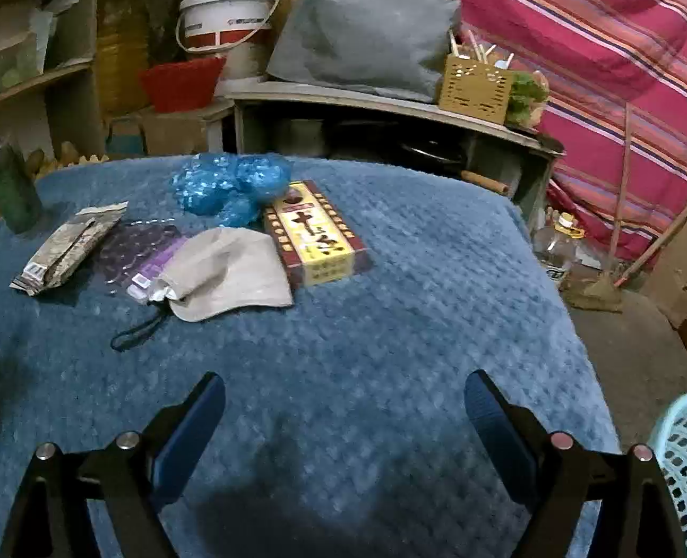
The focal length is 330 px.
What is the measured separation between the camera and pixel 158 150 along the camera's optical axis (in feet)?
2.015

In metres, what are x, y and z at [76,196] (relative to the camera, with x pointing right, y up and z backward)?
(-0.345, 0.108, -0.308)

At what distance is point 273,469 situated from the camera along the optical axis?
0.422ft

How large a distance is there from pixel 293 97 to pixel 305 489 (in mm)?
699

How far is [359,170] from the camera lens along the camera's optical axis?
370mm

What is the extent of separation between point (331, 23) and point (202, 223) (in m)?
0.639

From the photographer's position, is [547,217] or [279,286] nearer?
[279,286]

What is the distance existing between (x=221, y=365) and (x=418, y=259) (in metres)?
0.167

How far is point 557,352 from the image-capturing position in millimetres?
185

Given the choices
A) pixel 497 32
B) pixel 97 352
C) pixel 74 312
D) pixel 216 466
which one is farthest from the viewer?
pixel 497 32

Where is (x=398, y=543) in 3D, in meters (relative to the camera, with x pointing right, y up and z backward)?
(0.023, -0.111, -0.103)

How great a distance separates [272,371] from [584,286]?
1.304 meters

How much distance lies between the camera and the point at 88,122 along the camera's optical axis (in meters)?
0.558

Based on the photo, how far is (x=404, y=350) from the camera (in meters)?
0.187

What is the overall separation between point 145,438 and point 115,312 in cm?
16.5

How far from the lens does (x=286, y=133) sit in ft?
2.534

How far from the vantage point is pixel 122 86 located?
2.078 feet

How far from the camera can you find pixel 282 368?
0.174m

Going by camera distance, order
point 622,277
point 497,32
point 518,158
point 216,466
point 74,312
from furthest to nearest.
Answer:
point 622,277
point 497,32
point 518,158
point 74,312
point 216,466

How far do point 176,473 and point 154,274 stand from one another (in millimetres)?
183

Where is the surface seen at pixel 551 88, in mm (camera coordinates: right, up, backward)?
(691, 634, -784)

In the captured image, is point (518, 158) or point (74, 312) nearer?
point (74, 312)

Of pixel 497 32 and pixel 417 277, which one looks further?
pixel 497 32
